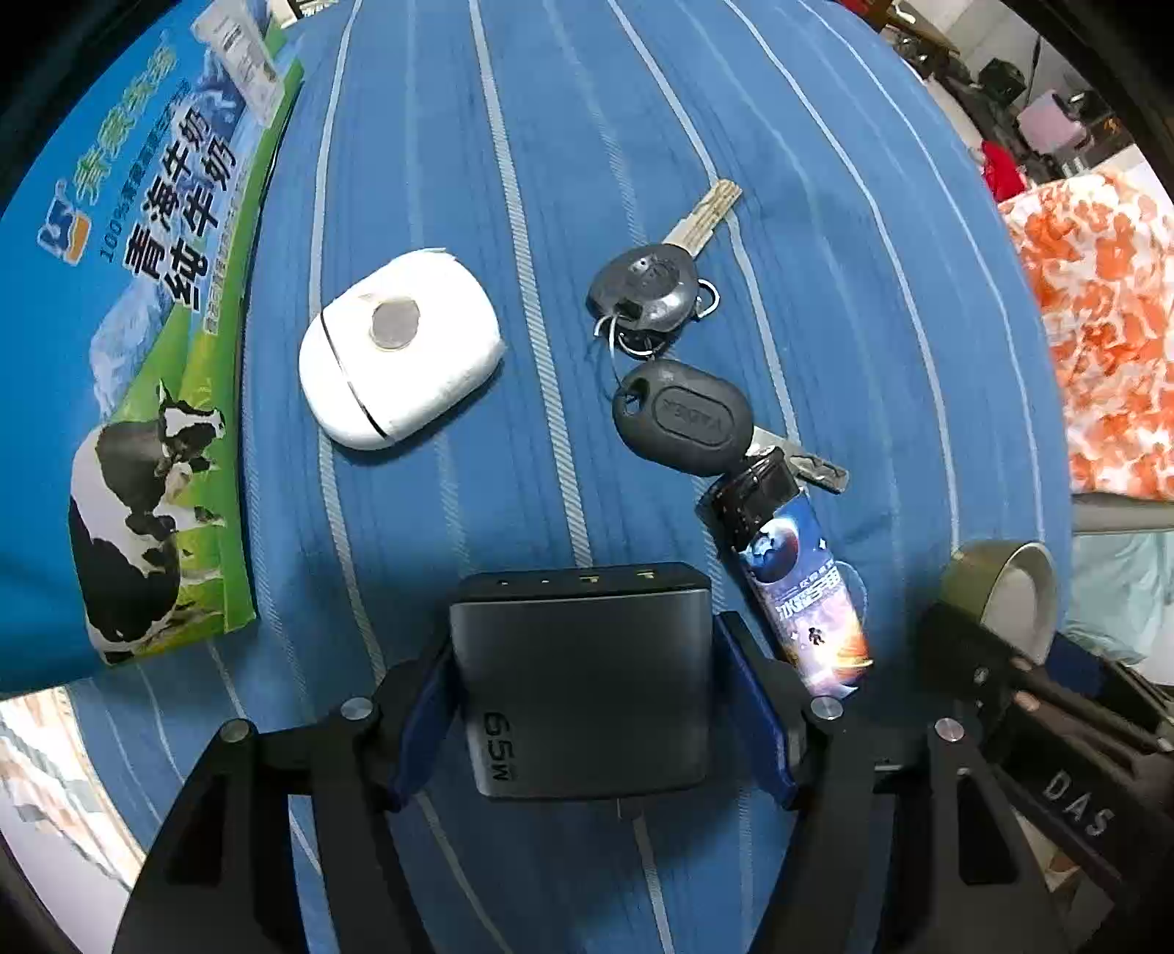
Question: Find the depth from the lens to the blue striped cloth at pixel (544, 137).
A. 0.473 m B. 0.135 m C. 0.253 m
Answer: B

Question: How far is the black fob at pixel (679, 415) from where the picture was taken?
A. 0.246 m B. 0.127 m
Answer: B

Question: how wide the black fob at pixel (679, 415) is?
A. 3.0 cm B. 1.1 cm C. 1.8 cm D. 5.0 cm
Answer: A

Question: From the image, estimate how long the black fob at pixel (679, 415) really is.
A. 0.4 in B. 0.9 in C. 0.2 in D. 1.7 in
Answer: D

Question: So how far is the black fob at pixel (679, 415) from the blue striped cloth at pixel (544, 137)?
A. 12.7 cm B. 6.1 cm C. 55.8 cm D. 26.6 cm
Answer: A

